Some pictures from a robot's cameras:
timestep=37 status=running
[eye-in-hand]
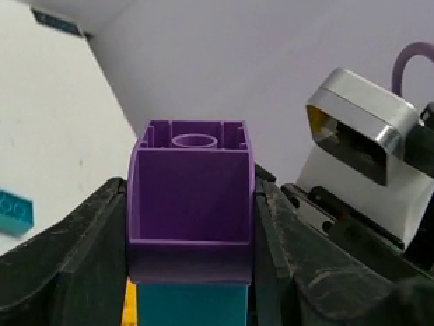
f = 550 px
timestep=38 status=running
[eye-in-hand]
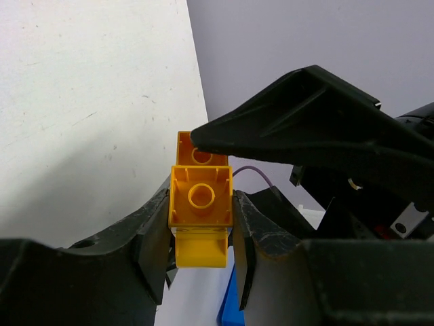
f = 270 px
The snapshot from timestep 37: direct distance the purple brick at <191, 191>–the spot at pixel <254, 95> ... 73 centimetres
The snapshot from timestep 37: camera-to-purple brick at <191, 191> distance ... 14 centimetres
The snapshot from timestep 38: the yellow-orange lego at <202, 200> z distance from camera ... 14 centimetres
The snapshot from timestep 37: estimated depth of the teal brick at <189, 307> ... 16 centimetres
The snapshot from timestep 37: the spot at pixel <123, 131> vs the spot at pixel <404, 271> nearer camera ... the spot at pixel <404, 271>
